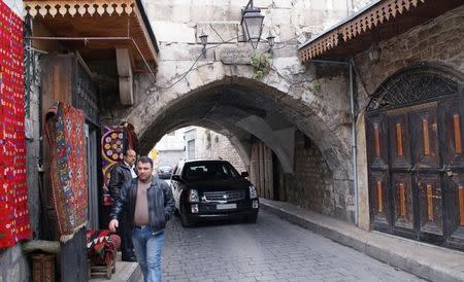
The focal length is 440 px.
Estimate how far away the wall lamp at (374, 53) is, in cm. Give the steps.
Edge pixels: (374, 43), (374, 62)
Actual size ≈ 31.9 cm
Size in pixels = 62 − 43 = 19 px
Distance from the camera = focal length × actual size / size in pixels = 440 × 31.9 / 19 = 738.7 cm
